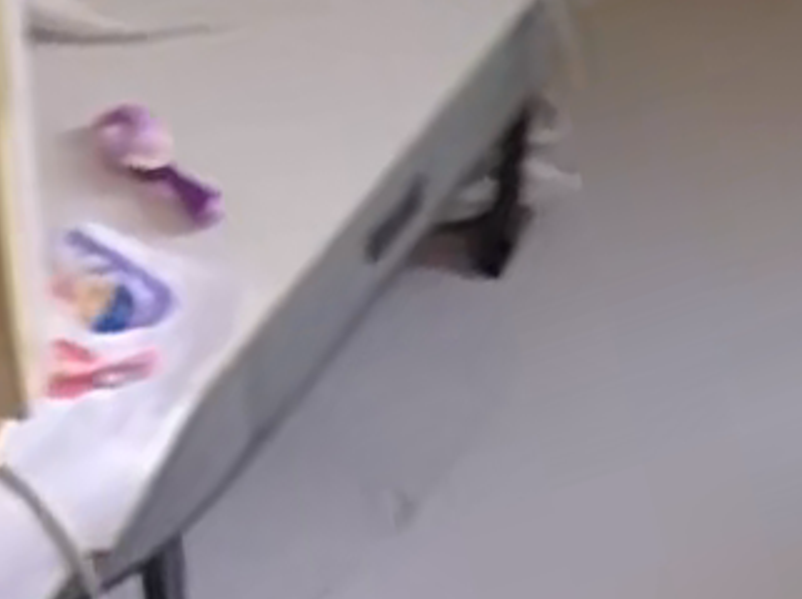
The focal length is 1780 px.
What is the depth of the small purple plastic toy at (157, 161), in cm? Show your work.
Edge pixels: (99, 115), (220, 218)
Physical span ≈ 11.1 cm
Span in pixels = √((220 − 99)² + (218 − 115)²) = 159 px
Depth = focal length × physical span / span in pixels = 1780 × 11.1 / 159 = 124.3 cm
